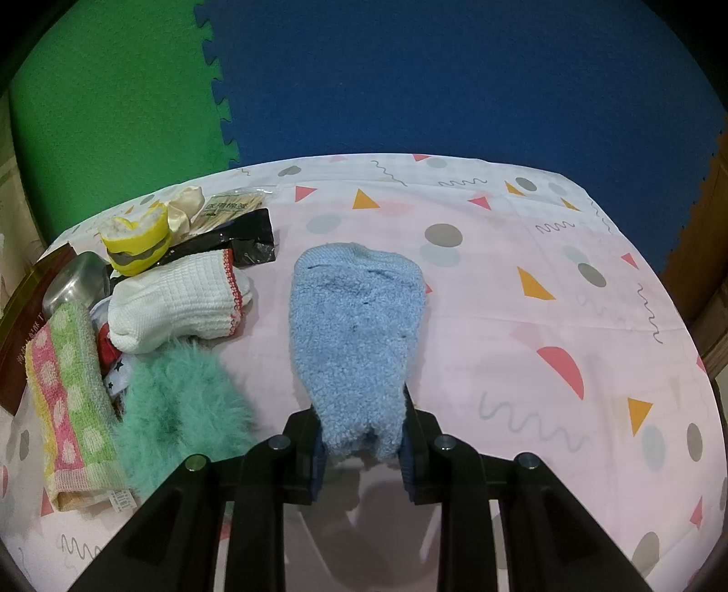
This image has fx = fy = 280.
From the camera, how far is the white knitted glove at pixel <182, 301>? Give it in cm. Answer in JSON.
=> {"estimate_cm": 12.6}
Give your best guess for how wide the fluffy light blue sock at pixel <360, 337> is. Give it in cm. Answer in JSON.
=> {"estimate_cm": 5.3}
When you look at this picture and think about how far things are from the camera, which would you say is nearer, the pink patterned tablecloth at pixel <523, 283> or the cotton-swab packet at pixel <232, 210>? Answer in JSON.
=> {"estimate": "pink patterned tablecloth"}
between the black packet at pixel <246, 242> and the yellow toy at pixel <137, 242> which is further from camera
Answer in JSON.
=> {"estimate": "black packet"}
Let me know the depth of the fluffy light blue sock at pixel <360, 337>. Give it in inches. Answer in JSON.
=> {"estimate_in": 4.5}
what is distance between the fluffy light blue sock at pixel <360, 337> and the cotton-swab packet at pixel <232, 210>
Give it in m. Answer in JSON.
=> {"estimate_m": 0.211}
